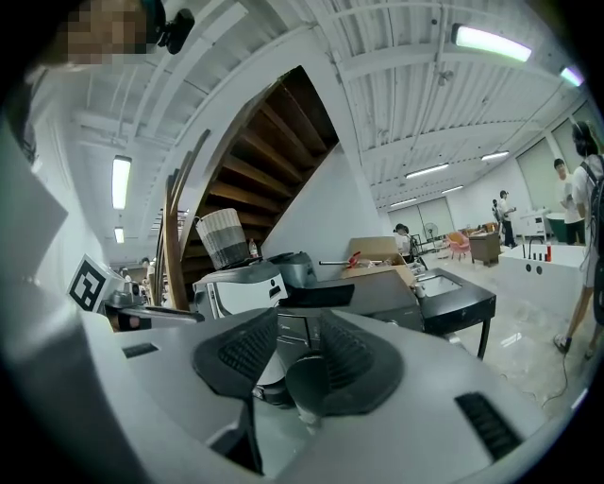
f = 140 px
- measured distance the washing machine located at (353, 293) to the surface at (306, 284): 99 cm
- the washing machine located at (353, 293) range from camera: 61 cm
- the surface at (308, 260) depth: 173 cm
- the surface at (398, 268) z-depth: 95 cm
